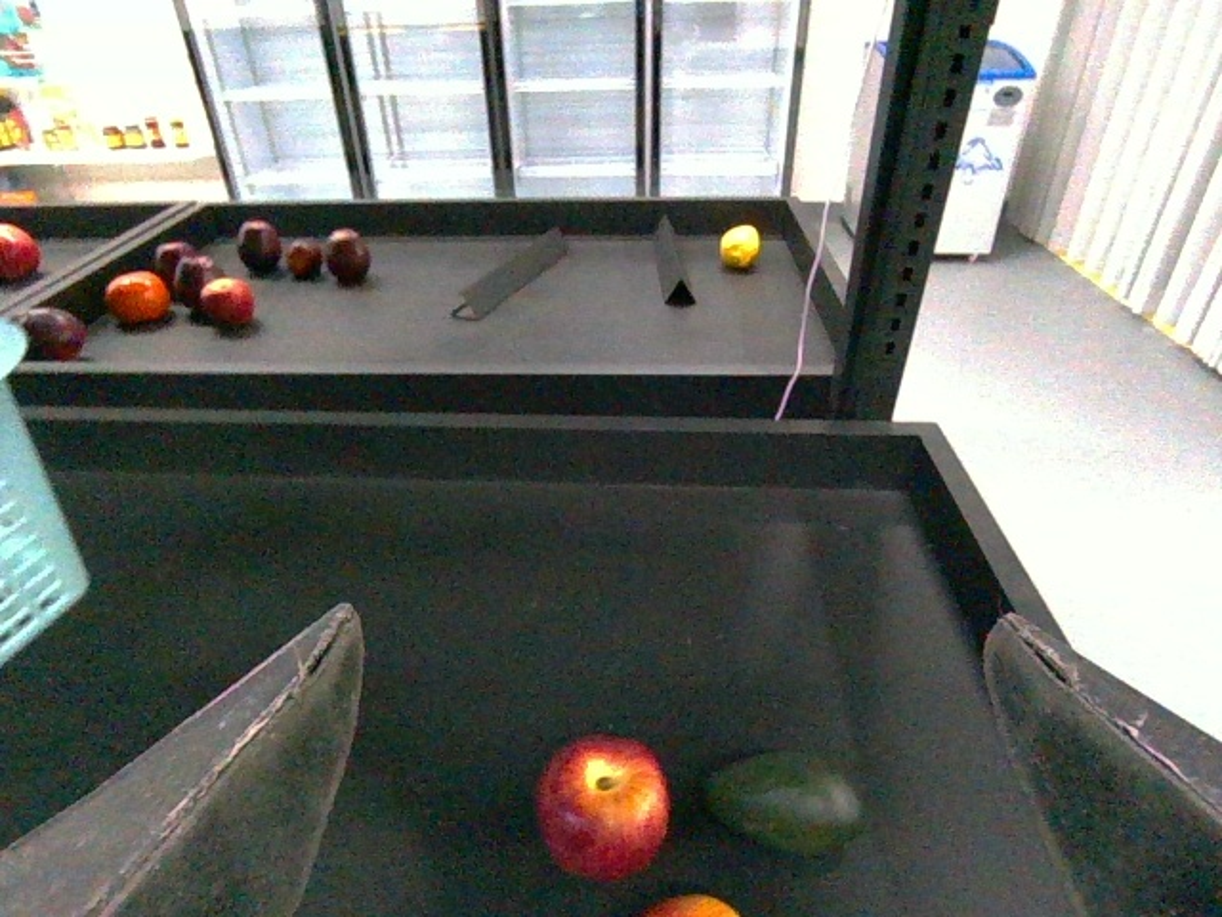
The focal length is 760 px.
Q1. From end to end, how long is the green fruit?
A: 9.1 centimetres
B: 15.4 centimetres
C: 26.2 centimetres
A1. A

